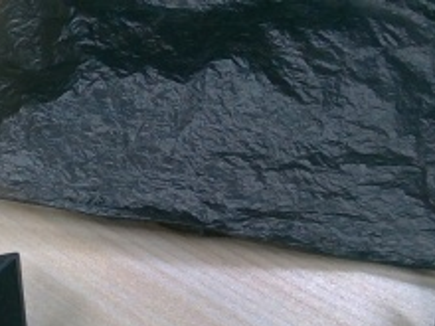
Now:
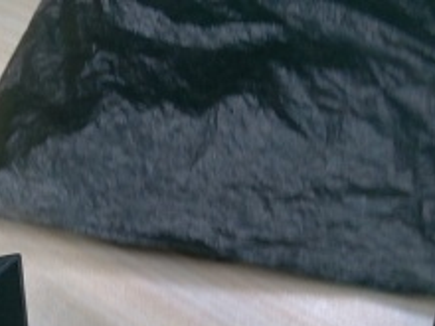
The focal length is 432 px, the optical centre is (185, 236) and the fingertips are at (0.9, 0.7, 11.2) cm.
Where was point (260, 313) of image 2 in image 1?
[252, 289]
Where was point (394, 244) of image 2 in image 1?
[396, 213]
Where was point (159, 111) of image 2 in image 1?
[141, 76]
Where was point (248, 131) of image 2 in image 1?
[238, 96]
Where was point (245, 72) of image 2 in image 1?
[235, 34]
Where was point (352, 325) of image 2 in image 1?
[352, 300]
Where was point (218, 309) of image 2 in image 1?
[207, 286]
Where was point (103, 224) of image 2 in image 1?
[82, 197]
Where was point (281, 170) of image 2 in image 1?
[274, 137]
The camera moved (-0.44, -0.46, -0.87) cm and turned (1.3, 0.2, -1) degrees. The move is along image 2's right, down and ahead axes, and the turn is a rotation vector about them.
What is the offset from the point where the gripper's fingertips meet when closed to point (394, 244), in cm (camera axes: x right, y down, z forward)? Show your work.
Same point in image 1: (396, 213)
Lens distortion: small
Without the rotation = (396, 213) rotated by (-1.3, -0.2, 1) degrees = (394, 227)
Disparity in y = 227 − 244 = -17 px
Pixels from centre = 227 − 236 = -9 px
Depth = (focal length × move down − pixels from centre × move ahead) ÷ disparity = (432 × (-0.46) − (-9) × (-0.87)) ÷ (-17) = (-198.72 − 7.83) ÷ (-17) = -206.55 ÷ (-17) = 12.2 cm
Right of the camera = (x − centre x) × depth ÷ focal length = (394 − 185) × 12.2 ÷ 432 = 5.9 cm
Down from the camera = (y − centre y) × depth ÷ focal length = (244 − 236) × 12.2 ÷ 432 = 0.2 cm
From the fingertips = (right, down, depth) − fingertips = (5.9, 0.2, 12.2) − (0.9, 0.7, 11.2) = (5.0, -0.5, 1.0) cm
Between the fingers? no
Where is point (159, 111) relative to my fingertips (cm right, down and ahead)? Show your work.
Same point in image 1: (141, 76)
Lens distortion: small
Without the rotation = (141, 76) rotated by (-1.3, -0.2, 1) degrees = (143, 86)
Disparity in y = 86 − 111 = -25 px
Pixels from centre = 86 − 236 = -150 px
Depth = (focal length × move down − pixels from centre × move ahead) ÷ disparity = (432 × (-0.46) − (-150) × (-0.87)) ÷ (-25) = (-198.72 − 130.5) ÷ (-25) = -329.22 ÷ (-25) = 13.2 cm
Right of the camera = (x − centre x) × depth ÷ focal length = (159 − 185) × 13.2 ÷ 432 = -0.8 cm
Down from the camera = (y − centre y) × depth ÷ focal length = (111 − 236) × 13.2 ÷ 432 = -3.8 cm
From the fingertips = (right, down, depth) − fingertips = (-0.8, -3.8, 13.2) − (0.9, 0.7, 11.2) = (-1.7, -4.5, 2.0) cm
Between the fingers? no
